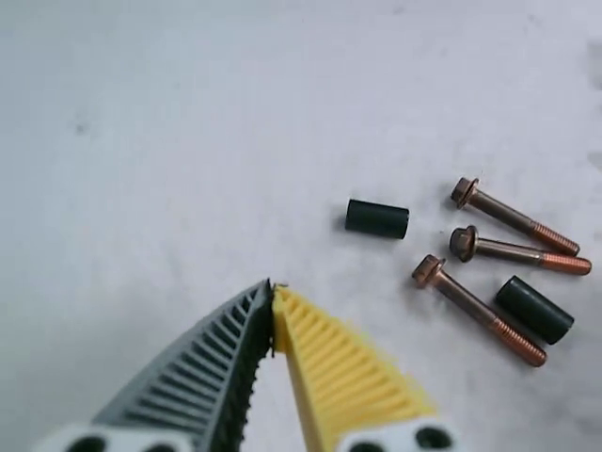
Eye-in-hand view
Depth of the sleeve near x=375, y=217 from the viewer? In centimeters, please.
21.7cm

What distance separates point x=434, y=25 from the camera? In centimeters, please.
29.5cm

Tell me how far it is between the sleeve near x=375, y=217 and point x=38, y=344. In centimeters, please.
17.1cm

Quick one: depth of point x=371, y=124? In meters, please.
0.260m

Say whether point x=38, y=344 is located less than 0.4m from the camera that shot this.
yes

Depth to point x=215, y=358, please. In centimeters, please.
9.6cm

